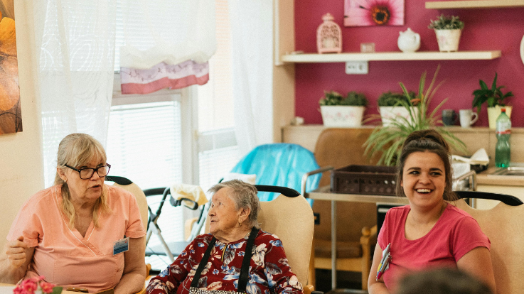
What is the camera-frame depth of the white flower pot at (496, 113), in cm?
463.7
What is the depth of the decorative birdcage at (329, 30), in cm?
513.3
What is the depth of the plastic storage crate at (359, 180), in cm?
408.6
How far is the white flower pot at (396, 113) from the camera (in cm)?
489.5
